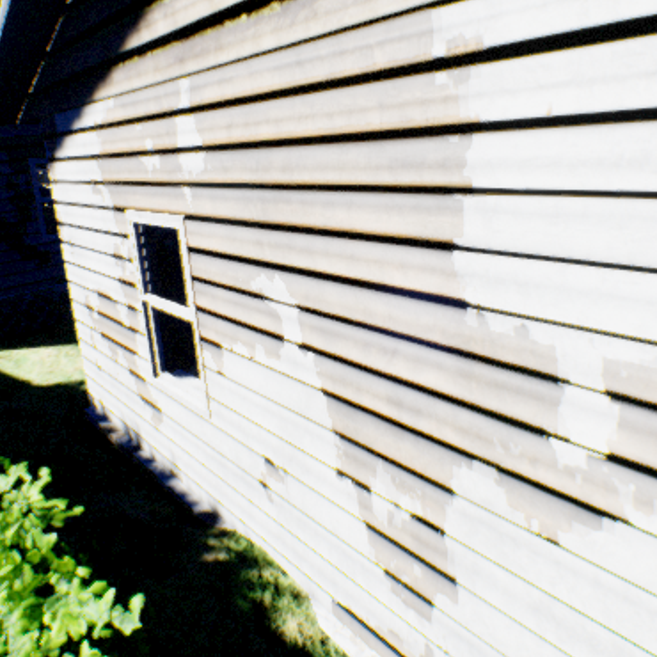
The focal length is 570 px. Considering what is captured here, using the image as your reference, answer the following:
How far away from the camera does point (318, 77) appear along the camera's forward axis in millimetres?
2586

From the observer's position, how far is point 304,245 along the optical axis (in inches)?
120

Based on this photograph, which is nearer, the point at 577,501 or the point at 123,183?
the point at 577,501

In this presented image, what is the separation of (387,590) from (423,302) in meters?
1.74

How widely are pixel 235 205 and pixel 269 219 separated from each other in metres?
0.35

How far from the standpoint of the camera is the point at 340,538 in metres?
3.59

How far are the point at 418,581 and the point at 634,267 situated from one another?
79.9 inches

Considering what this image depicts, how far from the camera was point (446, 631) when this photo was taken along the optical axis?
308 cm

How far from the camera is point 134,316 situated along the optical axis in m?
5.23

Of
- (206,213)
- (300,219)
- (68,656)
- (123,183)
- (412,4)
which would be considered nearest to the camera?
(68,656)

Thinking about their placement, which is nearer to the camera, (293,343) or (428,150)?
(428,150)

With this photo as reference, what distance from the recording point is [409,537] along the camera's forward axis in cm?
309

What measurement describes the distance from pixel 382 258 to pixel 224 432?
2.32 m

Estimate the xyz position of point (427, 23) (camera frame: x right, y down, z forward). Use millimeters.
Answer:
(383, -1187, 2073)

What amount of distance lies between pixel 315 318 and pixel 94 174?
10.4ft

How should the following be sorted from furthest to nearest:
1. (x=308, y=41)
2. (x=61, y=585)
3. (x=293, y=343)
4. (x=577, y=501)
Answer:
(x=293, y=343), (x=308, y=41), (x=577, y=501), (x=61, y=585)

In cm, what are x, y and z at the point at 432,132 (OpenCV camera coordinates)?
(42, -80, 221)

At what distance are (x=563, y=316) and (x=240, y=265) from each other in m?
2.10

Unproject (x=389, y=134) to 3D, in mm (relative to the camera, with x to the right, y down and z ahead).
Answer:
(263, -850, 2377)

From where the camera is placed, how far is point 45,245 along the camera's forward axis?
10724 millimetres

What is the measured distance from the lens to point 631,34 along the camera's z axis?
1.60 meters

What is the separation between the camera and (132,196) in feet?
15.0

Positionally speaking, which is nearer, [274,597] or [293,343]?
[293,343]
